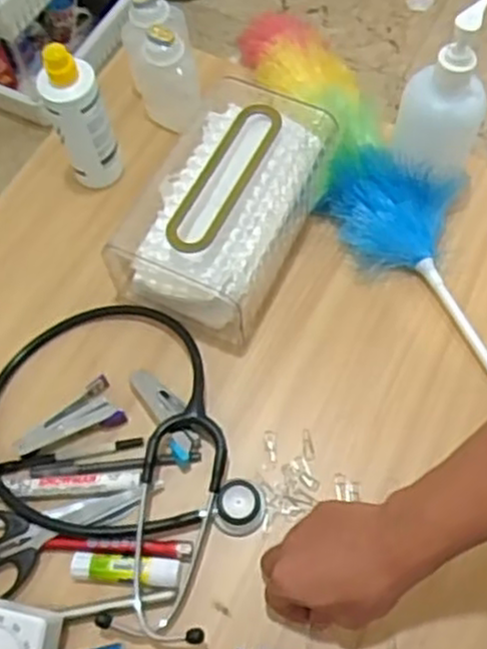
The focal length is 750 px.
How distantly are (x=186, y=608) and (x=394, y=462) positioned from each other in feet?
0.661

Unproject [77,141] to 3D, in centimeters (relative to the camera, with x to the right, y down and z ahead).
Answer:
(-15.3, -16.9, 68.6)

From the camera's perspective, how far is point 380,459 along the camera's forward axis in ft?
2.061

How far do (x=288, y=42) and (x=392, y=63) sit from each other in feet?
3.608

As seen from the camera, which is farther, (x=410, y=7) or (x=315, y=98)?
(x=410, y=7)

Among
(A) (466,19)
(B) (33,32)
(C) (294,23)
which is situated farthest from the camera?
(B) (33,32)

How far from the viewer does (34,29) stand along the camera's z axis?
1696mm

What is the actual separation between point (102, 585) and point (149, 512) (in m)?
0.064

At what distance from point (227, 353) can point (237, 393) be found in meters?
0.038

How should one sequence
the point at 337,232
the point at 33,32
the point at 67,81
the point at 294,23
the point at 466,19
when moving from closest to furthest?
the point at 466,19 → the point at 67,81 → the point at 337,232 → the point at 294,23 → the point at 33,32

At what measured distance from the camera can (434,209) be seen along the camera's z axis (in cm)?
67.8

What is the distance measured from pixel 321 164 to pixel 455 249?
15.5 cm

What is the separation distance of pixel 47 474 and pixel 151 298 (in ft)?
0.584

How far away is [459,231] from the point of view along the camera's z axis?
0.708m

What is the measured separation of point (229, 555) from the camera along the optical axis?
60.2cm

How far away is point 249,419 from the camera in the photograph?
0.649 meters

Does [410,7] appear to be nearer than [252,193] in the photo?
No

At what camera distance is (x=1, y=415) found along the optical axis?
0.649m

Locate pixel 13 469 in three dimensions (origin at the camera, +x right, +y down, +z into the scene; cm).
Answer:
(-19.0, 11.9, 63.4)

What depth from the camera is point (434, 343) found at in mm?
665

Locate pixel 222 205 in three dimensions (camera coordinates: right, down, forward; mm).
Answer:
(-17, -102, 638)

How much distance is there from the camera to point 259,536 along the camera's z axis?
1.992ft

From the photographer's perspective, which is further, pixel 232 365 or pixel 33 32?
pixel 33 32
